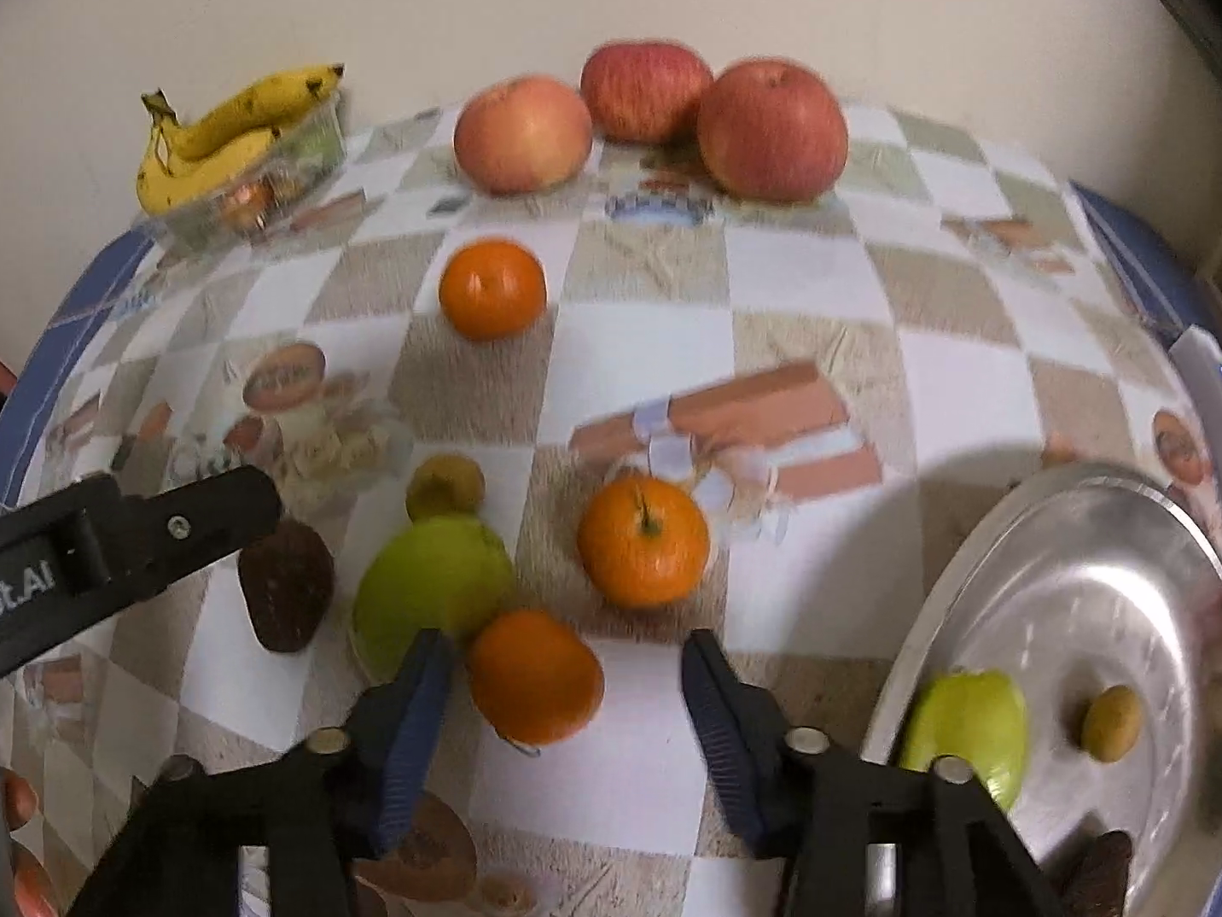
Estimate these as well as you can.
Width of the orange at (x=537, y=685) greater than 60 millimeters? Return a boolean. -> false
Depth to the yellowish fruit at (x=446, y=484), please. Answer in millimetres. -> roughly 157 millimeters
